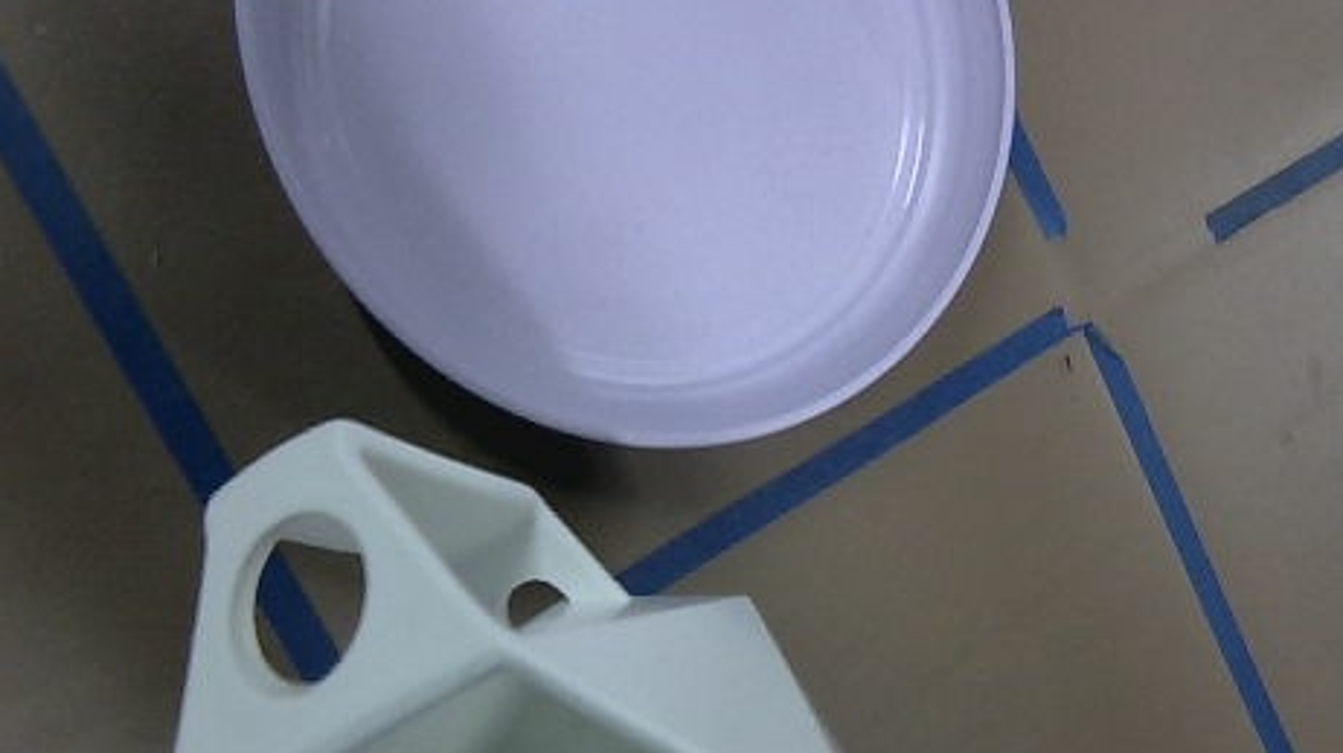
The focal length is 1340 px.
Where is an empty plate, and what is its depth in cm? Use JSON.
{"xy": [623, 71], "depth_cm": 34.4}
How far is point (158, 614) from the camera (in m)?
0.30
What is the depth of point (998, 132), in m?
0.36
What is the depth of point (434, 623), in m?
0.17
